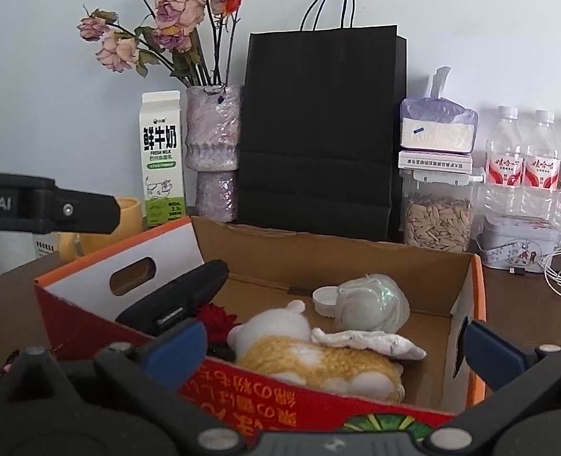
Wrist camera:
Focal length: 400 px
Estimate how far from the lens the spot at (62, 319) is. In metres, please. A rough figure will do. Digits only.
0.27

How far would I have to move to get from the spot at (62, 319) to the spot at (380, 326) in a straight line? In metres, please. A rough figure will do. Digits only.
0.25

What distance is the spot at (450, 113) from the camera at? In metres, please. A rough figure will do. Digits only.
0.47

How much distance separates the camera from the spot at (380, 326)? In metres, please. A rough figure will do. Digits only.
0.31

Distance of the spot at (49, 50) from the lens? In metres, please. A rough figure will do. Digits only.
1.00

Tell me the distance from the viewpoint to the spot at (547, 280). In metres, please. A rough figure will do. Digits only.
0.43

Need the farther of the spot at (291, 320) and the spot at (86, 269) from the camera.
spot at (86, 269)

